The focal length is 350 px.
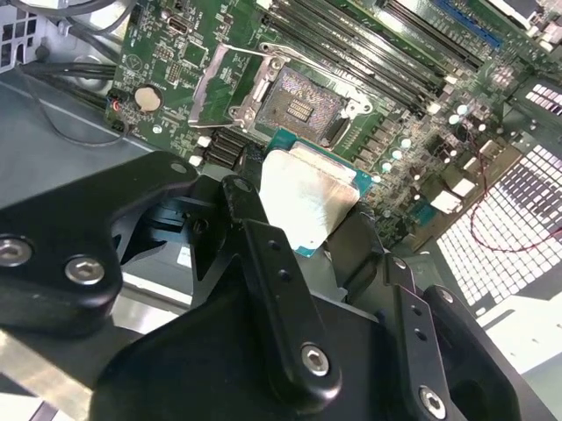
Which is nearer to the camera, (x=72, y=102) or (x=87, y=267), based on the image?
(x=87, y=267)

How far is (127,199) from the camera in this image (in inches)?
3.18

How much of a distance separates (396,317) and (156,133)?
0.27 metres

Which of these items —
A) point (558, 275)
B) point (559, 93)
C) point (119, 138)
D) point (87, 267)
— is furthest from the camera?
point (119, 138)

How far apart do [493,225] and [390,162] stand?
96 millimetres

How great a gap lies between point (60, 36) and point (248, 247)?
0.29 meters

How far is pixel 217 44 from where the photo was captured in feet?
0.85

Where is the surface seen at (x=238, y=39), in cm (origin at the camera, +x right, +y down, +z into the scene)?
(-3.0, -12.6, 25.7)

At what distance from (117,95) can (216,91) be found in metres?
0.08

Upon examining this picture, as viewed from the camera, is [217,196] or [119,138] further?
[119,138]

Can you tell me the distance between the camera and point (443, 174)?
312 millimetres

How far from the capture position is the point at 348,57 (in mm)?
261

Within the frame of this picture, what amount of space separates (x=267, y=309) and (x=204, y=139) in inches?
9.38

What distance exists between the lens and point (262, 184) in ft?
0.45

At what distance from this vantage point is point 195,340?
0.206 ft

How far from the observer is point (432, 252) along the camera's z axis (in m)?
0.32

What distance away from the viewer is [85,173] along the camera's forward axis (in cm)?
24.7

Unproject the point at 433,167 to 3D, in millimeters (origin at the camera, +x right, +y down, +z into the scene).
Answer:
(140, -37, 315)

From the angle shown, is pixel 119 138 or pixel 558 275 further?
pixel 119 138

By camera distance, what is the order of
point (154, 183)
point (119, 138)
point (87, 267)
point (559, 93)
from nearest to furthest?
point (87, 267) → point (154, 183) → point (559, 93) → point (119, 138)

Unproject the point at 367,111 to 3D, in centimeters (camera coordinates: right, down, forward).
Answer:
(7.2, -8.0, 28.6)

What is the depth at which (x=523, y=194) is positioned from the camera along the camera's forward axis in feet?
0.83

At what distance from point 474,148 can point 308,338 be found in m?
0.29
